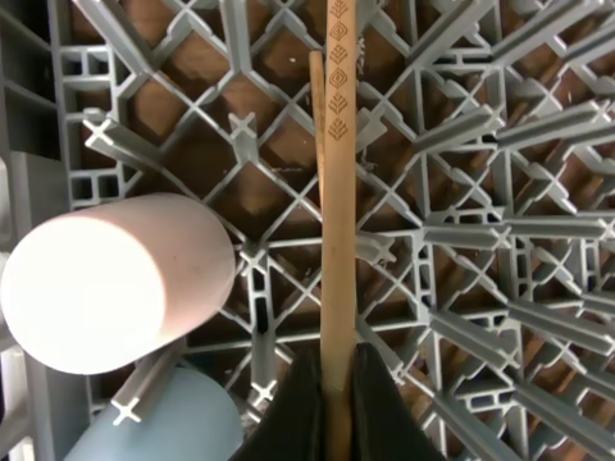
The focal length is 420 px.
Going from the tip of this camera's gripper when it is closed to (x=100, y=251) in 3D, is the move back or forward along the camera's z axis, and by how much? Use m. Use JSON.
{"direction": "forward", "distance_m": 0.048}

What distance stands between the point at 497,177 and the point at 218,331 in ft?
0.636

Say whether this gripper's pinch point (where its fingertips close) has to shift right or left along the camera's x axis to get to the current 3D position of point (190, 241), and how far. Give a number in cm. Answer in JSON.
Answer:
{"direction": "left", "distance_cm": 5.2}

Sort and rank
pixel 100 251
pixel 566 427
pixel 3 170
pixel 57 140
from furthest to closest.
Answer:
pixel 57 140 > pixel 566 427 > pixel 3 170 > pixel 100 251

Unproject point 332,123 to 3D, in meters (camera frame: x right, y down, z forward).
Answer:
(0.006, -0.023, 0.090)

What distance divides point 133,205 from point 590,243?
0.882 feet

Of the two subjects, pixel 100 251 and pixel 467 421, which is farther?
pixel 467 421

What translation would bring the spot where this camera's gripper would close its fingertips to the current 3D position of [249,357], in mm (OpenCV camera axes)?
(-37, 38, 144)

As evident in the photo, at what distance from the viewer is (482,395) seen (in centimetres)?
25.4

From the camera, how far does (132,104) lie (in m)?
0.239

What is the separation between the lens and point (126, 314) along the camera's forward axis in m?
0.145

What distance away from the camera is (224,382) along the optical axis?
0.240 metres

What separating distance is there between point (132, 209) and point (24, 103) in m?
0.087

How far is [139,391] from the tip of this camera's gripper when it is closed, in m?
0.106

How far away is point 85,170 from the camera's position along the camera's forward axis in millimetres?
229

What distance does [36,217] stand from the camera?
196 mm

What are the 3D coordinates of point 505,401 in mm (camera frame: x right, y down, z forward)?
(126, 108, 257)

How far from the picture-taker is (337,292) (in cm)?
8.7

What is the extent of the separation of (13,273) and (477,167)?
0.240 meters

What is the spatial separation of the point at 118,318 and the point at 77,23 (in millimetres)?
181

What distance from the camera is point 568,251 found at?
0.823 feet

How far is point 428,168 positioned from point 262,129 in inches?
4.13

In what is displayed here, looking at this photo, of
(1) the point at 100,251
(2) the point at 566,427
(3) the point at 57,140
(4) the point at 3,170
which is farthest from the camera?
(3) the point at 57,140

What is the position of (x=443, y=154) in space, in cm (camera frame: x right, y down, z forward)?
(8.6, -4.8, 25.7)

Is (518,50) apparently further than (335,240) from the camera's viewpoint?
Yes

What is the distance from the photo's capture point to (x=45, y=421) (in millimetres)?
190

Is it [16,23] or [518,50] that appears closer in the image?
[16,23]
